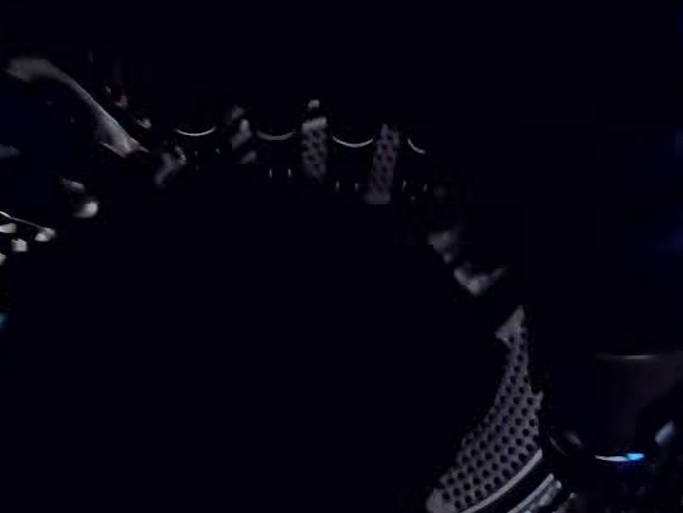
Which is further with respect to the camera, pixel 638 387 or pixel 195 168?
pixel 195 168

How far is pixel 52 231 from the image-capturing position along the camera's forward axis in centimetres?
13.7

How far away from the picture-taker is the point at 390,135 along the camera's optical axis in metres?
0.122

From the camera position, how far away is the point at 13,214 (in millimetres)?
138

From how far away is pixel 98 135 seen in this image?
13.5 centimetres

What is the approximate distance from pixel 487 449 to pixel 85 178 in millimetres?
162

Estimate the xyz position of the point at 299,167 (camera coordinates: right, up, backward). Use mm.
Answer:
(-14, 30, -132)

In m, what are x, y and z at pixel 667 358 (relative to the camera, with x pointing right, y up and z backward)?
(0.052, -0.016, -0.057)

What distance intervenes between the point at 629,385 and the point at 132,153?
6.06 inches

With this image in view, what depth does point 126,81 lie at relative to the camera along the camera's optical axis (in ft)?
0.402

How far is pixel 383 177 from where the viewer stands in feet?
0.421

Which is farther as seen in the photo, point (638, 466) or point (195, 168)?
point (195, 168)

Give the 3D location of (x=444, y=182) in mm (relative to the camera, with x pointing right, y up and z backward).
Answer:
(33, 24, -121)

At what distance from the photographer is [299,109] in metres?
0.119

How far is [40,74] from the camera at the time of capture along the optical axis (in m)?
0.119

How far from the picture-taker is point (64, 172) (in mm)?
137

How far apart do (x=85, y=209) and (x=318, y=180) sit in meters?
0.081

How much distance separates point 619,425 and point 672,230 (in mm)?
36

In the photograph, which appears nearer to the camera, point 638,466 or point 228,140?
point 638,466

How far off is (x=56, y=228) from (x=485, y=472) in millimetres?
163

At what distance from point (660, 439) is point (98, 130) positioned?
0.596ft
